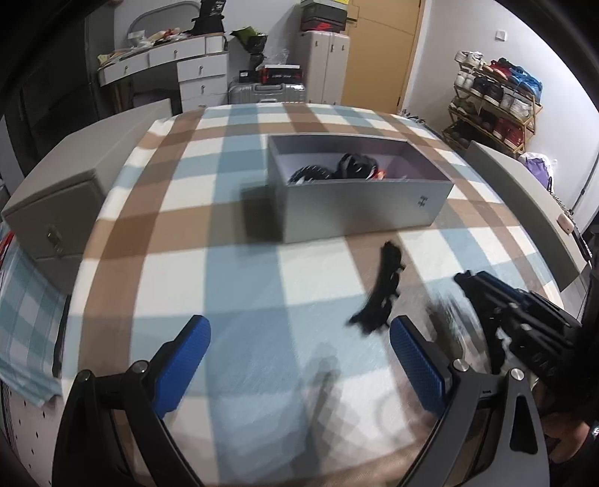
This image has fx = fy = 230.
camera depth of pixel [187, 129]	37 centimeters.
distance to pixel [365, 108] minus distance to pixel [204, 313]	180 centimeters.
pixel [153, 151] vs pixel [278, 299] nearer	Pixel [278, 299].
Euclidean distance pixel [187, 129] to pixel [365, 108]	222 centimeters.
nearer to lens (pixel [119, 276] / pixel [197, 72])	Pixel [119, 276].
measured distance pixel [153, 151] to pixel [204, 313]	33 centimeters.
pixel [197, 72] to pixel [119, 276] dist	161 centimeters.
